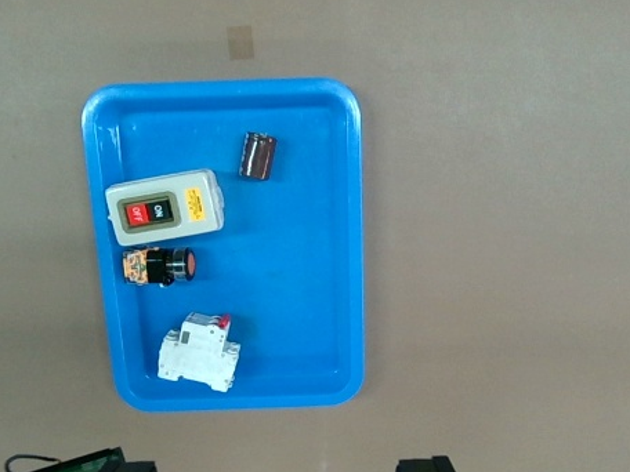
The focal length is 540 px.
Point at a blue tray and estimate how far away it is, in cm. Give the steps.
Pixel: (281, 267)
Endpoints: (219, 81), (231, 408)
Apparent span = sqrt((231 - 219)**2 + (408 - 81)**2) = 327 px
Actual span ~ 33.1 cm
Depth = focal length * actual span / apparent span = 540 * 33.1 / 327 = 54.7 cm
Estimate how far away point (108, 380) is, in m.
0.594
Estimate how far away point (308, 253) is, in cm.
56.3
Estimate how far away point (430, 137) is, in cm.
53.6
